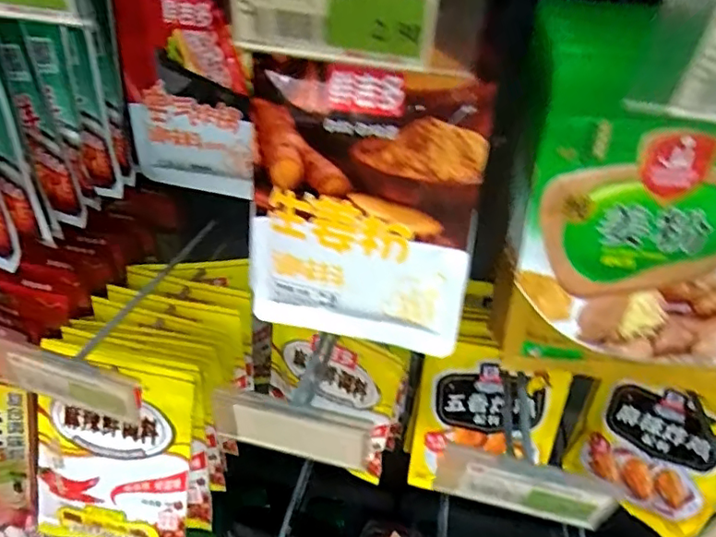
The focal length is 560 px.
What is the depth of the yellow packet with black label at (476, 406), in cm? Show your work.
Endpoints: (415, 407), (564, 407)
Real size ≈ 12.8 cm
Size in the image = 564 - 415 = 149 px
Distance = focal length · real size / size in the image = 560 · 12.8 / 149 = 48.1 cm
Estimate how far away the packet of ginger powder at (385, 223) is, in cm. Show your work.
Endpoints: (370, 66), (370, 341)
Real size ≈ 15.3 cm
Size in the image = 341 - 66 = 275 px
Distance = focal length · real size / size in the image = 560 · 15.3 / 275 = 31.2 cm
